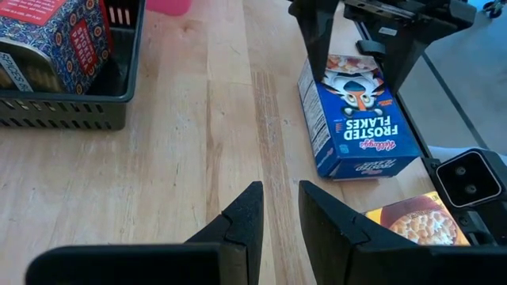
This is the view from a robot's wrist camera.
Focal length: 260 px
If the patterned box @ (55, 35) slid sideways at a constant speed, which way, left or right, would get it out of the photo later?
right

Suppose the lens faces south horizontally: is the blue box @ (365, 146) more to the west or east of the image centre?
west

